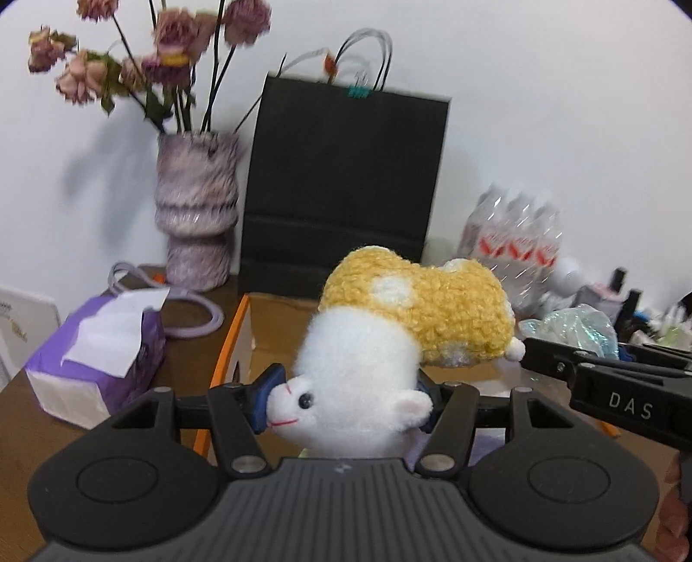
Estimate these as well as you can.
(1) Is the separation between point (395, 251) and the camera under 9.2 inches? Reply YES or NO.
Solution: NO
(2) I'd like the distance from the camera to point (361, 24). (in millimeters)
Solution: 394
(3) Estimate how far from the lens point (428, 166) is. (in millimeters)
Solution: 394
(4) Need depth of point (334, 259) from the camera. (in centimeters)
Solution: 45.2
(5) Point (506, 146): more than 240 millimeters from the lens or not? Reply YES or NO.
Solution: YES
